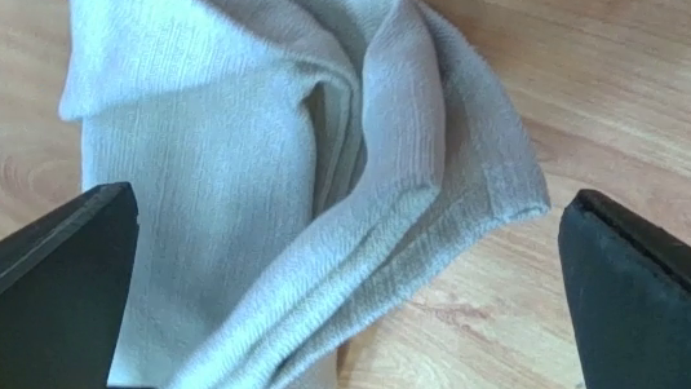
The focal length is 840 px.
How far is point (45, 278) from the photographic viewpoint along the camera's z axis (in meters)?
0.11

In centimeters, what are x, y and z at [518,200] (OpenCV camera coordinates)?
(3.4, 0.1, 16.7)

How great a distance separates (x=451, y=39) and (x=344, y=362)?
0.435 feet

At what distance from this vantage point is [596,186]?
0.639ft

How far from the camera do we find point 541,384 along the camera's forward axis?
0.781 feet

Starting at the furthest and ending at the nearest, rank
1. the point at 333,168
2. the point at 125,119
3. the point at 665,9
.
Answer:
1. the point at 125,119
2. the point at 333,168
3. the point at 665,9

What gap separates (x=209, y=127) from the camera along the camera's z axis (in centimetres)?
23.4

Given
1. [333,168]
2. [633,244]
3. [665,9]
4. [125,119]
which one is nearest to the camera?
[633,244]

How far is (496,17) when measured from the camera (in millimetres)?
185

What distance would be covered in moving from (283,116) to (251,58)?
2.2 cm

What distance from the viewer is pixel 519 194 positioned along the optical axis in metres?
0.17

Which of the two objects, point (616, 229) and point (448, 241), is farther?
point (448, 241)

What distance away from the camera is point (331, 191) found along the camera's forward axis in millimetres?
229

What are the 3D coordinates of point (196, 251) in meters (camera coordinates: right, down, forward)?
(-0.046, 0.017, 0.261)

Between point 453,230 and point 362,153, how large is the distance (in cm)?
5.0

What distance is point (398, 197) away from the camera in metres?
0.16

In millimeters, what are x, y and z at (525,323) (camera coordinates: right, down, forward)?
(48, 34, 229)

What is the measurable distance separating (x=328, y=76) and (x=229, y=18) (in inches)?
1.10

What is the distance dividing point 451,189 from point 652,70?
0.05 metres

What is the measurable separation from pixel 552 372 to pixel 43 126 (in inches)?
7.51

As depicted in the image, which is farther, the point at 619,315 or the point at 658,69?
the point at 658,69

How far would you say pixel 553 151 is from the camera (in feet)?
0.64

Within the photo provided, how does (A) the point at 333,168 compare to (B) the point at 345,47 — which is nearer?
(B) the point at 345,47
